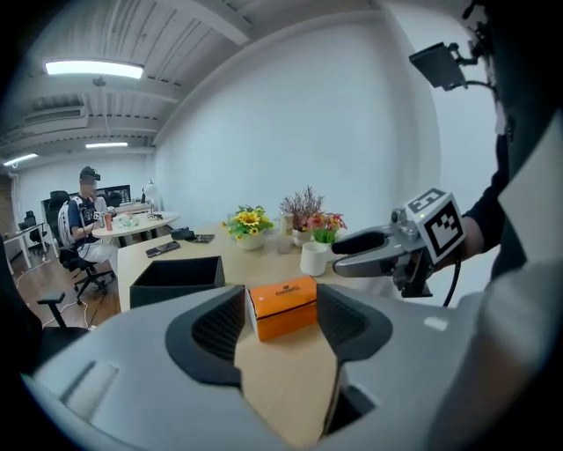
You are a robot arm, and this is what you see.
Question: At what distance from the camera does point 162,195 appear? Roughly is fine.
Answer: That's 282 centimeters.

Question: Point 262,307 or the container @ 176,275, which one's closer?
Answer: point 262,307

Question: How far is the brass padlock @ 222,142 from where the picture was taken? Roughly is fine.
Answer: I don't see the brass padlock anywhere in the frame.

